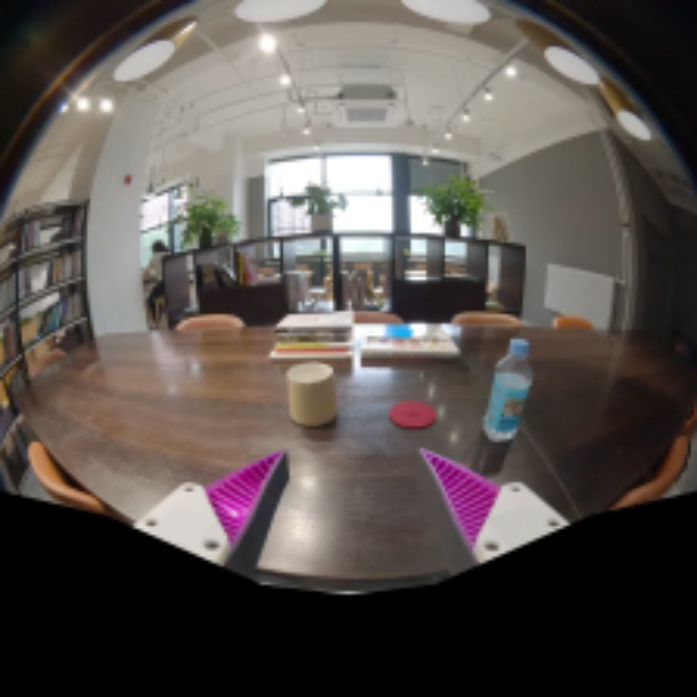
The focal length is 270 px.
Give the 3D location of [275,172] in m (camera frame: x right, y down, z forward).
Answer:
(-1.878, -4.450, 5.687)

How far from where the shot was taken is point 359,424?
0.472 meters

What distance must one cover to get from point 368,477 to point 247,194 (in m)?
7.256

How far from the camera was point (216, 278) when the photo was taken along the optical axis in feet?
6.387

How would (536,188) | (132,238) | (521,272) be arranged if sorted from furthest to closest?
(536,188) > (132,238) > (521,272)

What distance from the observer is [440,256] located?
1.828 meters

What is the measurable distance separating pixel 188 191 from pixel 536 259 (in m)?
7.672

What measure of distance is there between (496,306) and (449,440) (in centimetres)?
197.5

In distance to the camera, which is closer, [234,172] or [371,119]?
[371,119]

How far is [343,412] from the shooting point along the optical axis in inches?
20.20

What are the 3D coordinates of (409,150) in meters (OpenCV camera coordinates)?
(1.429, -4.698, 5.112)

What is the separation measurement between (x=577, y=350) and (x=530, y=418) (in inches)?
24.91

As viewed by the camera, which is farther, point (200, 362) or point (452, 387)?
point (200, 362)

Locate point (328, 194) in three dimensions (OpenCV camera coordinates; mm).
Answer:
(-159, -1164, 1834)

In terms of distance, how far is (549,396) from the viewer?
50.3cm

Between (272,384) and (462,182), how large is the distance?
1.951m

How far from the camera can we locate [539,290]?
143.57 inches

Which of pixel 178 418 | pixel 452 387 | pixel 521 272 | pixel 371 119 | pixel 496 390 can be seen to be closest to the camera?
pixel 496 390

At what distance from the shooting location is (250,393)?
0.586 meters

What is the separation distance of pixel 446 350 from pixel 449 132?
406.9 cm

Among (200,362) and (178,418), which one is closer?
(178,418)

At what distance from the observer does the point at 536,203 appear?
3247 millimetres

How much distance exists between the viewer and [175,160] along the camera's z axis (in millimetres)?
4599
